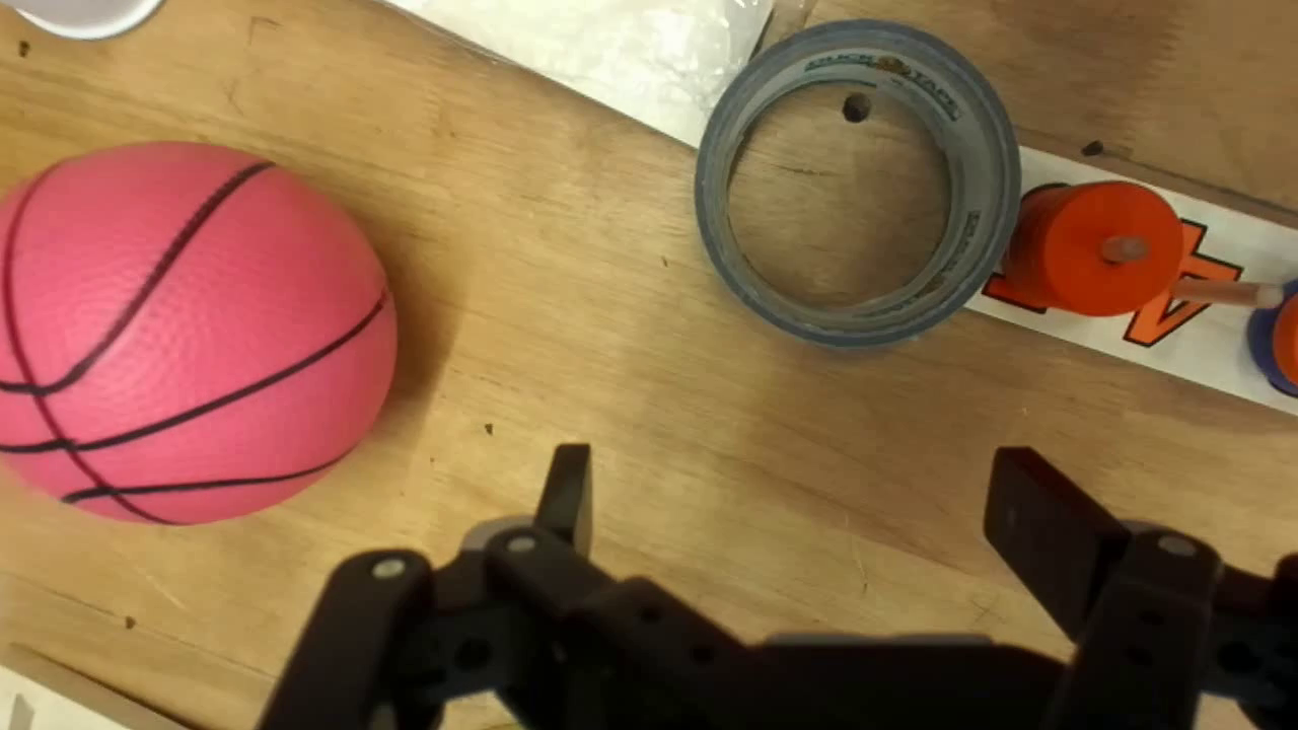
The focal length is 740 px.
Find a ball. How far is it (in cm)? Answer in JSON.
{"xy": [200, 322], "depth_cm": 18.9}
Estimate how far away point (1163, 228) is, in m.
0.195
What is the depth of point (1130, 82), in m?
0.234
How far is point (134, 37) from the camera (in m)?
0.280
